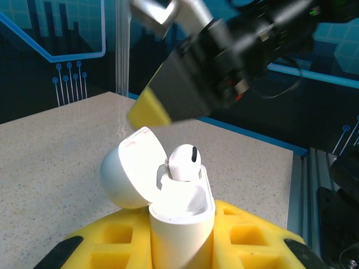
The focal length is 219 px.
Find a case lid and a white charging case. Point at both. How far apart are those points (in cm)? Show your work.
Case lid: at (130, 171), depth ≈ 6.1 cm
White charging case: at (180, 221), depth ≈ 6.1 cm
Offset in the image plane ≈ 2.0 cm
Depth offset = 6.1 − 6.1 = 0.0 cm
Total distance = √(offset in the image plane² + depth offset²) = √(2.0² + 0.0²) = 2.0 cm
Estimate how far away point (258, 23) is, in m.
0.19
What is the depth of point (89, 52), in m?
0.74
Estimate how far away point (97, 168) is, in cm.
45.8
